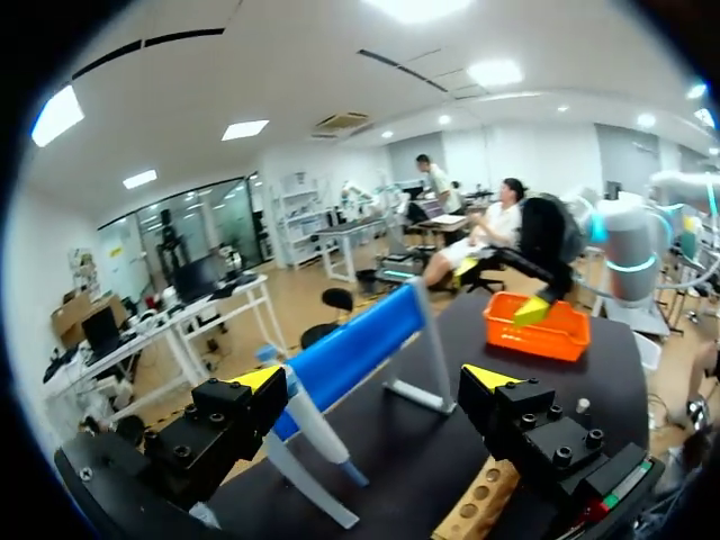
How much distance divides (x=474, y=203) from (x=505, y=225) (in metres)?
2.314

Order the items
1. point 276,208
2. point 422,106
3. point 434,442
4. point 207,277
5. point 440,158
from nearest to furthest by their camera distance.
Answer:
1. point 434,442
2. point 207,277
3. point 422,106
4. point 276,208
5. point 440,158

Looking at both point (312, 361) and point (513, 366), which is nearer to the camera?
point (312, 361)

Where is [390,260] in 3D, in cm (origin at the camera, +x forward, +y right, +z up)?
(291.2, 24.6, 25.7)

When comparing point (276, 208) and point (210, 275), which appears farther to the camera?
point (276, 208)

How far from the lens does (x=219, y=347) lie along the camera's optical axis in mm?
2203

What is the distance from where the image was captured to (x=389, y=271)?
9.710 ft

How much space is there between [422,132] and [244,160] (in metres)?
4.142

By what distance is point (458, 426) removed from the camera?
0.367 metres

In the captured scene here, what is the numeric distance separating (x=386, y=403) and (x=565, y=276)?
413mm

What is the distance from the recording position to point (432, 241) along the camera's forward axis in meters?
4.473

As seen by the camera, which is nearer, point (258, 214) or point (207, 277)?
point (207, 277)

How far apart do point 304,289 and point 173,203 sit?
3.967 metres

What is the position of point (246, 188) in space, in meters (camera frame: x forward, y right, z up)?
(4.974, -3.036, 2.282)

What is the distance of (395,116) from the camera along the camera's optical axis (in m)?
3.553

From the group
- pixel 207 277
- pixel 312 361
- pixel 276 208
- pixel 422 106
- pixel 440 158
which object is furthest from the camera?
pixel 440 158

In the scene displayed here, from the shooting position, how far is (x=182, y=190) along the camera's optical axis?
3858 millimetres

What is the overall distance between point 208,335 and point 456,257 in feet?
9.851

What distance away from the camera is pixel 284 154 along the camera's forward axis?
4.198 meters

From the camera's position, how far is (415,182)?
5.757 meters

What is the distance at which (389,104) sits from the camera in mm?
2989

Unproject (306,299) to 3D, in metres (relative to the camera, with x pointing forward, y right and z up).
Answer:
(3.048, -0.841, -0.241)

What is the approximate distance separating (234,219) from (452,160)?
5372 millimetres
